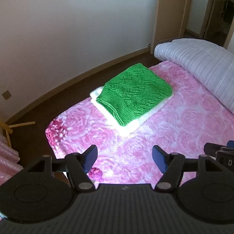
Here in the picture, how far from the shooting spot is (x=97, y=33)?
1.139 m

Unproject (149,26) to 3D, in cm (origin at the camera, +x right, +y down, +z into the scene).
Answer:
(40.1, -115.4, 141.2)

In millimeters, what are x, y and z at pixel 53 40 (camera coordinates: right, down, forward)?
(-554, -649, 934)

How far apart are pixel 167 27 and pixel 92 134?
183.4cm

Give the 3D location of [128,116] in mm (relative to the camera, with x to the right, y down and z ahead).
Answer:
(41, -3, 478)

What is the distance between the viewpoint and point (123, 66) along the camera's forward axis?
5.151 ft

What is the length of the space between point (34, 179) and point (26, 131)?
54.01 inches

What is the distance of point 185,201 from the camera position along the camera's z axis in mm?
46

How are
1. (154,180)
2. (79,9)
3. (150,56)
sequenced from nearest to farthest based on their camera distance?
(154,180), (79,9), (150,56)

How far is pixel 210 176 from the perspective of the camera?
0.194 feet

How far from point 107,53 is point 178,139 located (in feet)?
4.119

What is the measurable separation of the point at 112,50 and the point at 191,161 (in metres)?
1.545

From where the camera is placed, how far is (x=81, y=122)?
0.529m

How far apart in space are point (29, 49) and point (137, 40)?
1.228 meters

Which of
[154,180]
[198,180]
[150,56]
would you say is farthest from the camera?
[150,56]

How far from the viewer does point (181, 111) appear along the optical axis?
0.566m

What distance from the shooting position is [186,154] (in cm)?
45.9

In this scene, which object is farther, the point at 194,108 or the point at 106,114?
the point at 194,108

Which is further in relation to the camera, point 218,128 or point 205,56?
point 205,56

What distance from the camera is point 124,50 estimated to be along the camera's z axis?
1.498 m

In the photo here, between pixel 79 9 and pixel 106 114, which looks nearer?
pixel 106 114

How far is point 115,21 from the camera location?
1.150 meters

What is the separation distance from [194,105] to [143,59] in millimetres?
1280
